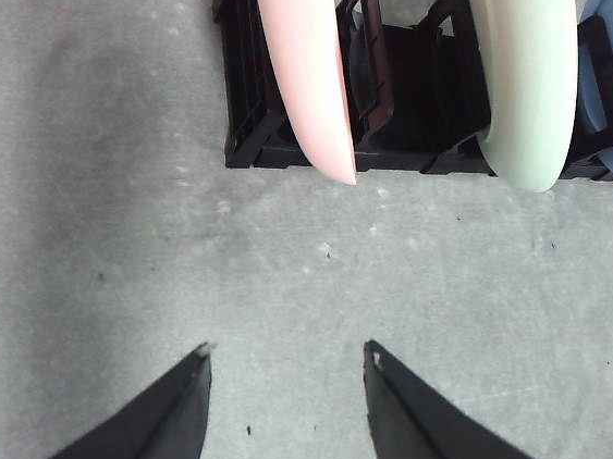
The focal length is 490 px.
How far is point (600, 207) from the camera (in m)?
0.46
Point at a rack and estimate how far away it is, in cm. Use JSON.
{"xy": [412, 99], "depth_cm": 38.2}
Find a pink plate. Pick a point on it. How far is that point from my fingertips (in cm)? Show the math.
Where the fingertips would meet: at (293, 358), depth: about 12.3 cm
Pink plate: at (308, 76), depth: about 21.8 cm
Ahead = object depth - fingertip depth = 21.8 - 12.3 = 9.5 cm
Right of the fingertips: about 0.8 cm
Down from the fingertips: about -10.2 cm
Straight-line distance = sqrt(ahead^2 + right^2 + down^2) = sqrt(9.5^2 + 0.8^2 + (-10.2)^2) = 14.0 cm
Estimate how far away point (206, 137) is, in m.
0.33
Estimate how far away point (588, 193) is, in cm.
45.6
